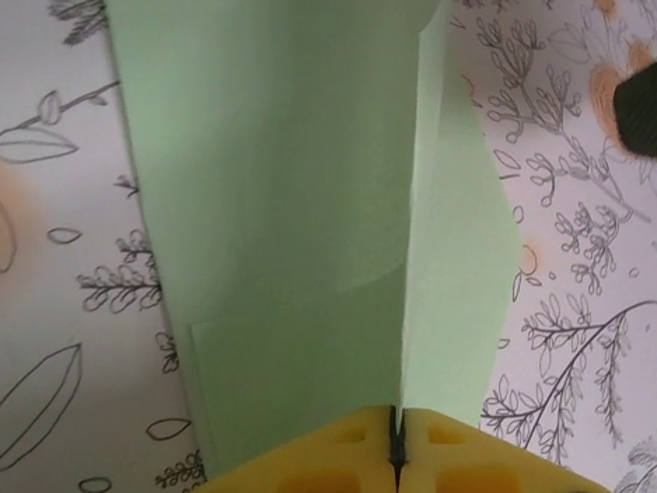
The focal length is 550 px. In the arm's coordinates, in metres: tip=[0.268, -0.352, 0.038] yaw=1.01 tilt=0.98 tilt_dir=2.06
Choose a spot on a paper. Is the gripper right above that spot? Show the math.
Paper: at (283, 81)
Where the gripper would land: (331, 436)
Gap right in the image ≈ -0.017 m
Gap up in the image ≈ 0.076 m
Image right, in the arm's axes = (cos(yaw), sin(yaw)) = (cos(1.01), sin(1.01)) = (0.532, 0.847)
Image up, in the arm's axes = (-sin(yaw), cos(yaw)) = (-0.847, 0.532)
Move = gap right × image right + gap up × image up = -0.017 × (0.532, 0.847) + 0.076 × (-0.847, 0.532) = (-0.073, 0.026) m
Goal = tip + move = (0.268, -0.352) + (-0.073, 0.026) = (0.195, -0.326) m
Distance to move = √((-0.073)² + 0.026²) = 0.077 m
Lined up (within 0.02 m)? 0.077 ≥ 0.02, so no
